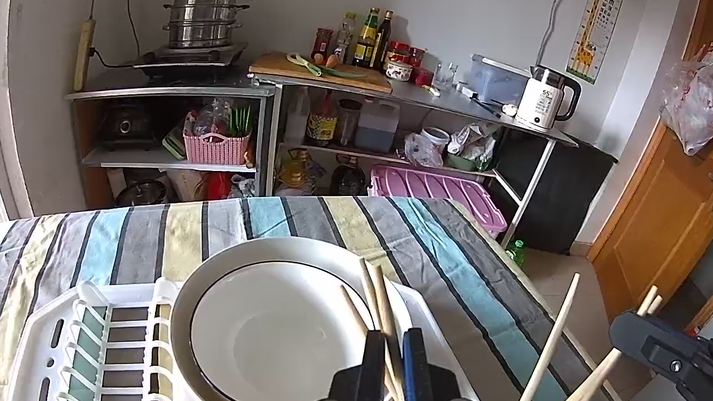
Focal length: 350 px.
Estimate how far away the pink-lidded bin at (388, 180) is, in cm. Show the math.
Physical span ≈ 58.4 cm
Edges: (371, 170), (502, 215)
Apparent span = √((502 - 371)² + (215 - 170)²) = 139 px
Depth = focal length × physical span / apparent span = 350 × 58.4 / 139 = 147.1 cm
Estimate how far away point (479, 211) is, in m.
1.389
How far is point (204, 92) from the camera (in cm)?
82.2
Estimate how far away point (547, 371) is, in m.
0.320
